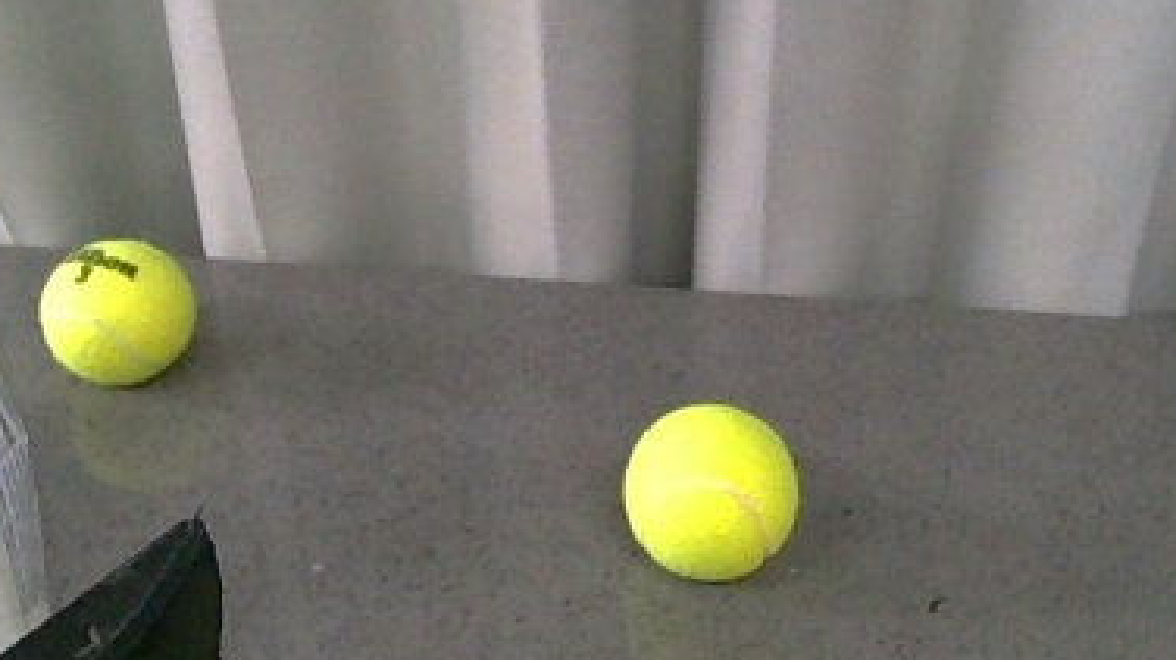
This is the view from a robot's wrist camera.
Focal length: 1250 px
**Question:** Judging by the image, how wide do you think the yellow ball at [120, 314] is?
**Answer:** I'd put it at 0.069 m.

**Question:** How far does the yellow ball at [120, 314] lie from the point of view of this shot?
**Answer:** Maybe 0.572 m.

